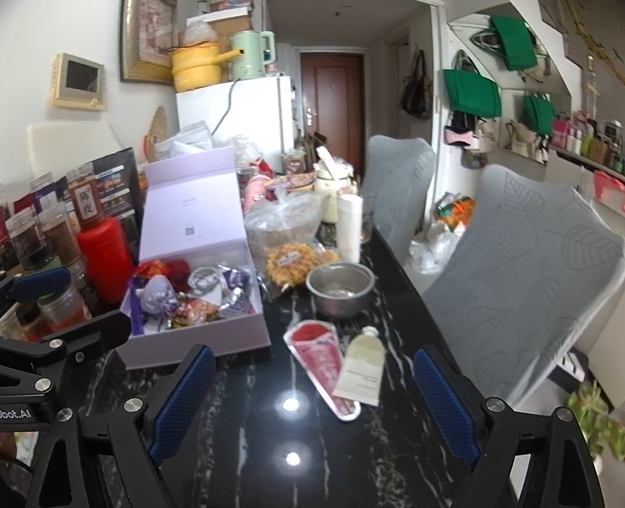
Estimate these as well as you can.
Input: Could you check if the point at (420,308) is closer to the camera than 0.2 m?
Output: No.
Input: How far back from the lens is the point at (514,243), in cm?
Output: The depth is 46.8 cm.
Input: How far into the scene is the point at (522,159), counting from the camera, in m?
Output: Close to 1.612 m.
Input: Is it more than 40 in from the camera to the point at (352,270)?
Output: No.
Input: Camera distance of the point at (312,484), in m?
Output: Maybe 0.191 m.
